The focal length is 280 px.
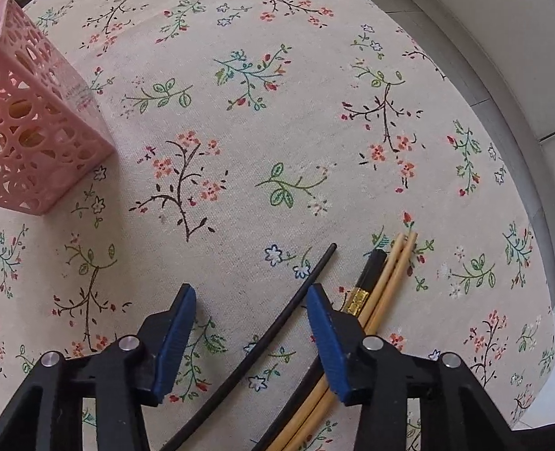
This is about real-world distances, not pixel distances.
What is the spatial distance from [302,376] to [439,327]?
3.29 inches

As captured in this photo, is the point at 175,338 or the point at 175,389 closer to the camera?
the point at 175,338

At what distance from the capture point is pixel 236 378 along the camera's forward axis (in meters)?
0.121

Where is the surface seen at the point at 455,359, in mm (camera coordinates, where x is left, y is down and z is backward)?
(-59, 43, -68)

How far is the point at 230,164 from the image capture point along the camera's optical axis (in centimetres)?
13.5

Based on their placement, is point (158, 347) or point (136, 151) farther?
point (136, 151)

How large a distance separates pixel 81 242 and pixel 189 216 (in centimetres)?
6.6

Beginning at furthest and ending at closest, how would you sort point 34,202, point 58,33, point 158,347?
point 58,33 > point 34,202 > point 158,347

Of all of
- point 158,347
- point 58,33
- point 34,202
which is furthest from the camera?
point 58,33

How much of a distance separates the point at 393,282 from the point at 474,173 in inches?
3.84

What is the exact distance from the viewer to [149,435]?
0.112 meters

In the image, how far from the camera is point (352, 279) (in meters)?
0.132

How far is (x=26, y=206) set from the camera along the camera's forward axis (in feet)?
0.351

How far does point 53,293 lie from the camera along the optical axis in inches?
4.67

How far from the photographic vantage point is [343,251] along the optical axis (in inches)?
5.27

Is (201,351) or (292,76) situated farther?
(292,76)

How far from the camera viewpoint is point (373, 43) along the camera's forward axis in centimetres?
15.4

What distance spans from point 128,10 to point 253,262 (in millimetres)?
219

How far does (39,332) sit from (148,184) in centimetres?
12.0

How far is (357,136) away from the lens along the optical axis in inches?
5.62

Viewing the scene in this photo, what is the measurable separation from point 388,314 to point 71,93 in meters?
0.197

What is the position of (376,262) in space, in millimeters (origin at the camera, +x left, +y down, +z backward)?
(-49, 18, -129)

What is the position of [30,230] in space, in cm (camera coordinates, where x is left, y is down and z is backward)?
(15.4, 0.4, -12.2)
